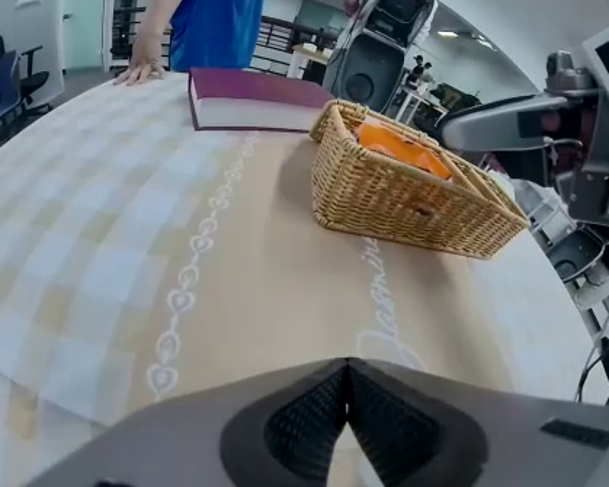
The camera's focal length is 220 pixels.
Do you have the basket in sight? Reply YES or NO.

YES.

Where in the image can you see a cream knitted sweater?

Not found.

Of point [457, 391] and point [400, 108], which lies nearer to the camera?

point [457, 391]

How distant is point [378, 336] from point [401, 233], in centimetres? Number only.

12.4

